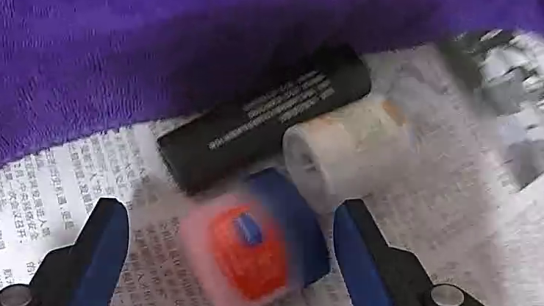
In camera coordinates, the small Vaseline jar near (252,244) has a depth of 109 mm.
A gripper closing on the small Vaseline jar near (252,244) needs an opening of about 36 mm.
